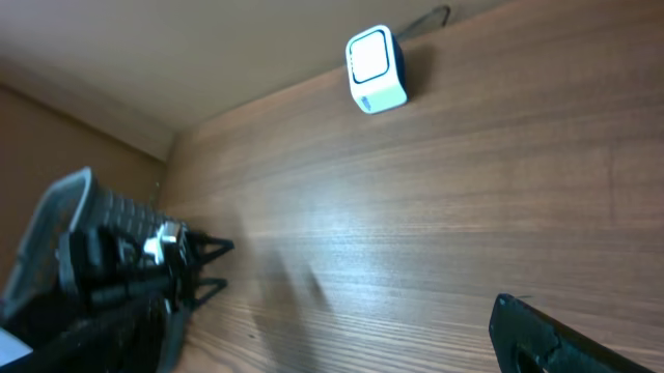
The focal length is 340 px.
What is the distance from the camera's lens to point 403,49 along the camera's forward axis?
65.2 cm

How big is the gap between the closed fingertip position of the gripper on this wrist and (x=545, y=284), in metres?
0.39

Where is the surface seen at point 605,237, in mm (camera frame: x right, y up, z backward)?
(303, -58, -365)

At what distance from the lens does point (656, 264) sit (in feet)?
1.10

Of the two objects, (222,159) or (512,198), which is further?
(222,159)

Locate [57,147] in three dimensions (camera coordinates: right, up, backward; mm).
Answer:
(-724, 101, -889)

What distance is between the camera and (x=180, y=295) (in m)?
0.51

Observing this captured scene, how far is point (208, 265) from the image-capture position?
76.0cm

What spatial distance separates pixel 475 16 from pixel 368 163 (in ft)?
1.03

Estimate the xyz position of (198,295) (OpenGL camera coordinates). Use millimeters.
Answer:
(-223, -190, -575)

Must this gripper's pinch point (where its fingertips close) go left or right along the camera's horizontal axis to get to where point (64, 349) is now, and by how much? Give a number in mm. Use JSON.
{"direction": "left", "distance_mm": 48}

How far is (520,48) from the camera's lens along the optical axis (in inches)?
19.97

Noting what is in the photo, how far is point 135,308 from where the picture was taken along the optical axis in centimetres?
8.1

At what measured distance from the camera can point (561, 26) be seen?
0.48 m

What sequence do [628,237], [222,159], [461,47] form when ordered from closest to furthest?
[628,237]
[461,47]
[222,159]

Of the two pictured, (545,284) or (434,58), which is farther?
(434,58)

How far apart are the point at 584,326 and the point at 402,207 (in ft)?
0.85

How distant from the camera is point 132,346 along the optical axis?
0.260 feet

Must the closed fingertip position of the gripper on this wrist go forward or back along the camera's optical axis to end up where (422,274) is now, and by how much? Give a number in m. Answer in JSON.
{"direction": "forward", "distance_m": 0.374}

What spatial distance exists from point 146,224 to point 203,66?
394 millimetres

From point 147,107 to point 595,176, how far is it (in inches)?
42.06

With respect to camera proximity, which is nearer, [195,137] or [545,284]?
[545,284]

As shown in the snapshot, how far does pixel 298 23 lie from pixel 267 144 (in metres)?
0.28

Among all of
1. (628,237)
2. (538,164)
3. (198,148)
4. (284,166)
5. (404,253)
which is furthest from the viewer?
(198,148)

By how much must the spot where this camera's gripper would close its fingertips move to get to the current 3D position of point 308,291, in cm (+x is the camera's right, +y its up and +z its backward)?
(-3.4, -14.6, -47.6)

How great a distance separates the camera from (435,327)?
1.421 ft

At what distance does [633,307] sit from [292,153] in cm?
58.4
